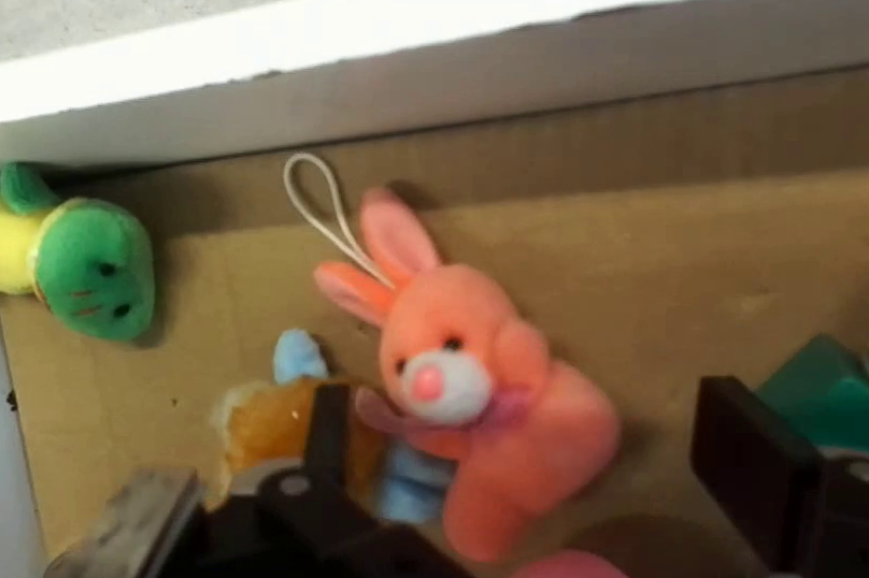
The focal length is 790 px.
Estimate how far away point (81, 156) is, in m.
0.204
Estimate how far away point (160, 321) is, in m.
0.239
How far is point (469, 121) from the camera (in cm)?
19.1
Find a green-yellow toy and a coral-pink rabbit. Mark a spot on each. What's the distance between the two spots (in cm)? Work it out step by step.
Green-yellow toy: pixel (17, 240), depth ≈ 21.5 cm
Coral-pink rabbit: pixel (510, 415), depth ≈ 18.1 cm
Difference in the image plane ≈ 13.7 cm
Depth difference = 21.5 − 18.1 = 3.4 cm
Straight-line distance = √(difference in the image plane² + depth difference²) = √(13.7² + 3.4²) = 14.1 cm
